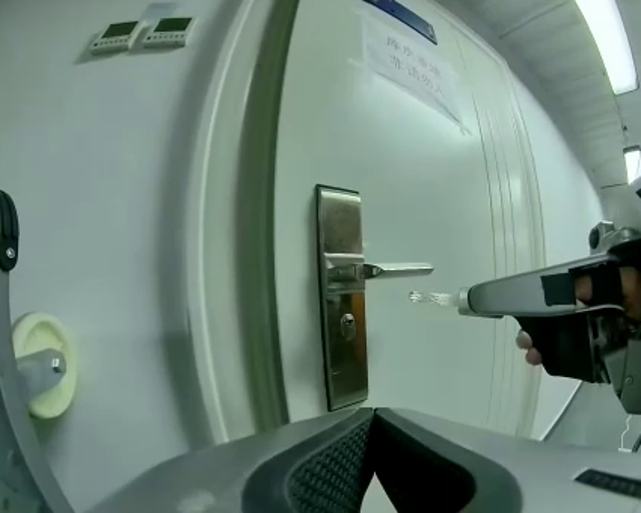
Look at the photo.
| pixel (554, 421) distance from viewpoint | 56 centimeters |
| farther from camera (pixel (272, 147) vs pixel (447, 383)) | pixel (447, 383) |
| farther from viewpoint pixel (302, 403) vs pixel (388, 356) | pixel (388, 356) |
